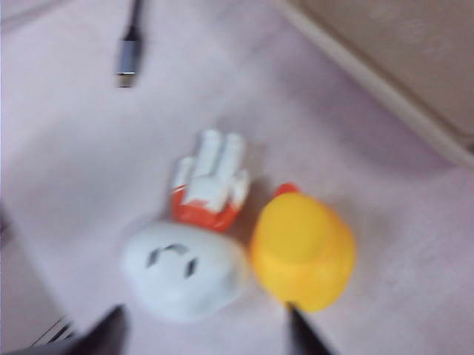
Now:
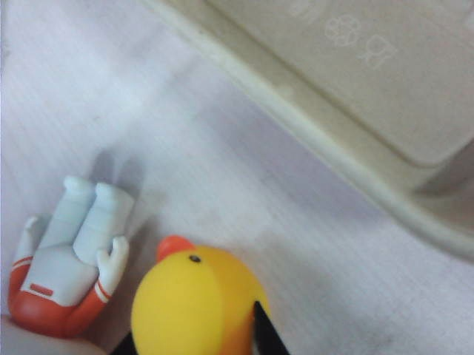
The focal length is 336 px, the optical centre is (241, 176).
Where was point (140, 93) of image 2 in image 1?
[252, 75]
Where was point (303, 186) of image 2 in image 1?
[374, 146]
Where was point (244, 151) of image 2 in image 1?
[329, 119]
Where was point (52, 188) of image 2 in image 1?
[188, 141]
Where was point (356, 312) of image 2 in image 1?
[409, 235]
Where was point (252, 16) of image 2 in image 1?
[340, 19]
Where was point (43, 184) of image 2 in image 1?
[182, 137]
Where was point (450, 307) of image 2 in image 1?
out of view
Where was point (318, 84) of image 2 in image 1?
[390, 71]
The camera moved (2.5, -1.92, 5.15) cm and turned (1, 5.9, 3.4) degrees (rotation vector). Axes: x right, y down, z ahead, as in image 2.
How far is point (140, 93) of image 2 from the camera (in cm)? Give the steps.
In image 1: (252, 75)
Lens distortion: small
Without the rotation = (252, 75) rotated by (-1, -5.9, -3.4) degrees = (212, 82)
Parallax in x = 212 − 140 = 72 px
Pixels from centre = 212 − 241 = -29 px
Depth = (focal length × move right − pixels from centre × move ahead) ÷ parallax = (336 × 2.5 − (-29) × 5.15) ÷ 72 = (840 − (-149.35)) ÷ 72 = 989.35 ÷ 72 = 13.7 cm
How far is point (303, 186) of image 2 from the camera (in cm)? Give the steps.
In image 1: (374, 146)
Lens distortion: small
Without the rotation = (374, 146) rotated by (-1, -5.9, -3.4) degrees = (334, 146)
Parallax in y = 146 − 186 = -40 px
Pixels from centre = 146 − 176 = -30 px
Depth = (focal length × move down − pixels from centre × move ahead) ÷ parallax = (336 × (-1.92) − (-30) × 5.15) ÷ (-40) = (-645.12 − (-154.5)) ÷ (-40) = -490.62 ÷ (-40) = 12.3 cm
